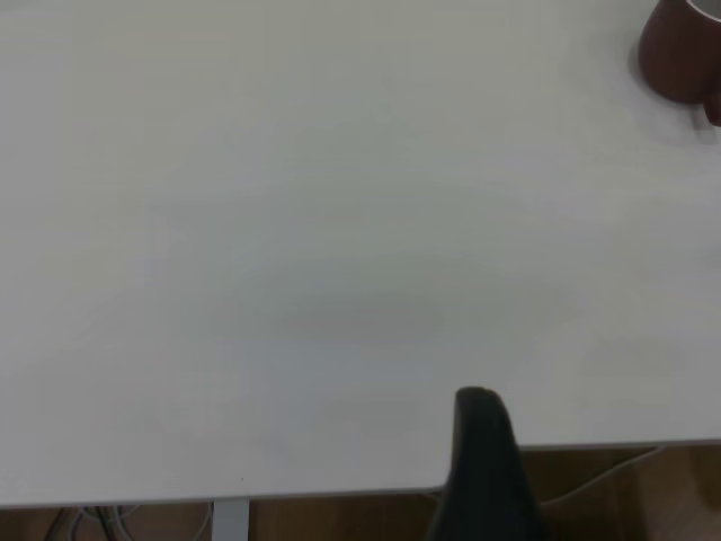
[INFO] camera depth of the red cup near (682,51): 53.5 cm
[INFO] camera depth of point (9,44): 59.8 cm
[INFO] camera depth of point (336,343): 48.5 cm
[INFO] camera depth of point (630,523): 119.4 cm
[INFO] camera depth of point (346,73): 58.6 cm
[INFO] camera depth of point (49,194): 53.5 cm
